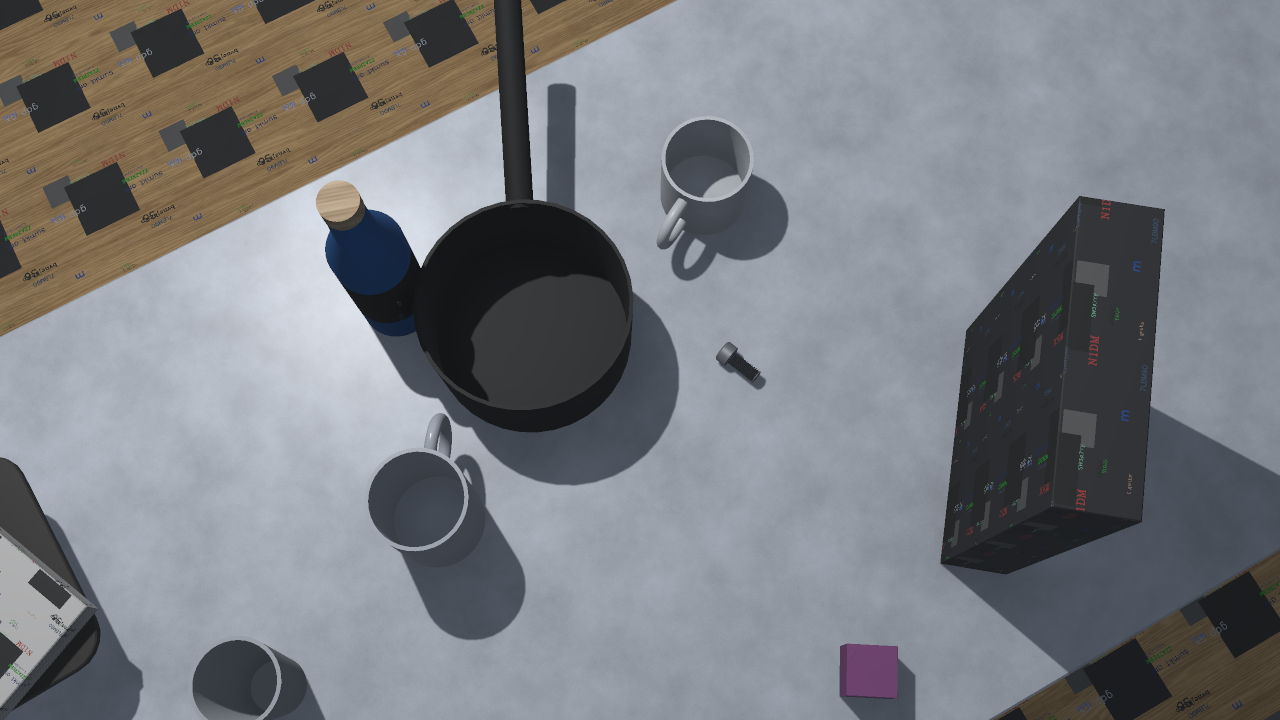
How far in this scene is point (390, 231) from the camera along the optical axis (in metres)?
0.98

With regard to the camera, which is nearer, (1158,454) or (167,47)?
(1158,454)

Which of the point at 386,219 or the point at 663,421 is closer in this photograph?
the point at 386,219

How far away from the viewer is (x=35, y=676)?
96.8 centimetres

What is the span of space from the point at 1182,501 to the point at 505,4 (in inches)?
26.64

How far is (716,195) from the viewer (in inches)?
45.32

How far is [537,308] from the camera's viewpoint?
1.12 m

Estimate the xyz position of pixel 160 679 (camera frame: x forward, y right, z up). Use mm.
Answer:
(1052, -377, -251)

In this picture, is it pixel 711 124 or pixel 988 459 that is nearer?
pixel 988 459

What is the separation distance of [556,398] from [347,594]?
0.23 m

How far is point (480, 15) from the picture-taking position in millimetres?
1884

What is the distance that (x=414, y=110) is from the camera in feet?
6.06

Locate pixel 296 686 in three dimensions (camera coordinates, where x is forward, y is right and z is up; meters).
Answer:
(1.003, -0.257, -0.245)

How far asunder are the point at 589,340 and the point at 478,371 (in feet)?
0.31

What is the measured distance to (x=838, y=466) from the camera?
1094 millimetres

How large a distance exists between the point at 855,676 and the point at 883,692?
24mm

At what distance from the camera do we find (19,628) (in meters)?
0.96
